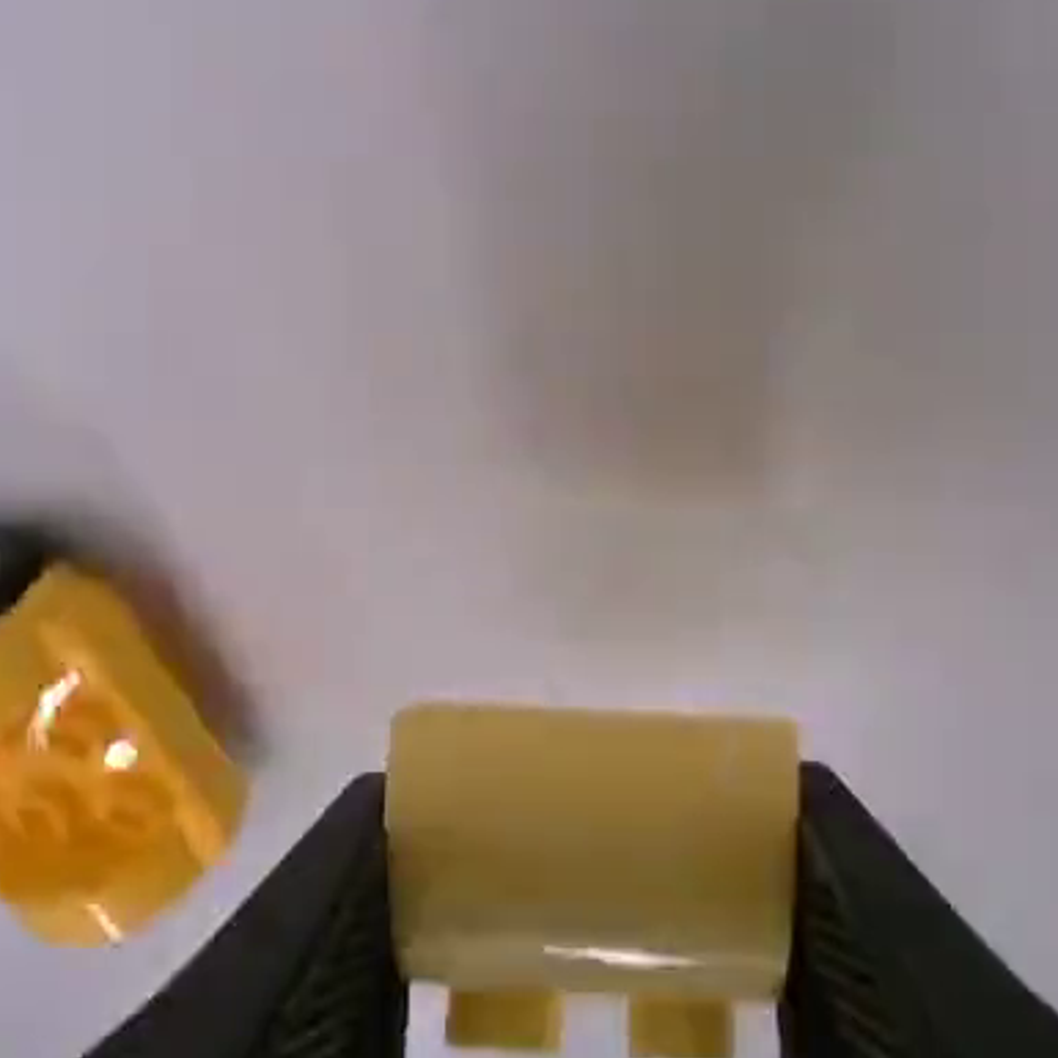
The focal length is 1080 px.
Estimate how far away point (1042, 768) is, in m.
0.152
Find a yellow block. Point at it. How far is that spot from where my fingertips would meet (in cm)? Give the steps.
Where the fingertips would meet: at (599, 828), depth ~ 9.5 cm
Yellow block: at (594, 842), depth ~ 7.9 cm
Forward = object depth - fingertip depth = 7.9 - 9.5 = -1.6 cm
Right of the fingertips ~ 0.0 cm
Down from the fingertips ~ -0.5 cm
Total distance = sqrt(forward**2 + right**2 + down**2) = sqrt((-1.6)**2 + 0.0**2 + (-0.5)**2) = 1.7 cm
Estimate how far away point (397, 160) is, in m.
0.113
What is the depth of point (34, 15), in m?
0.109
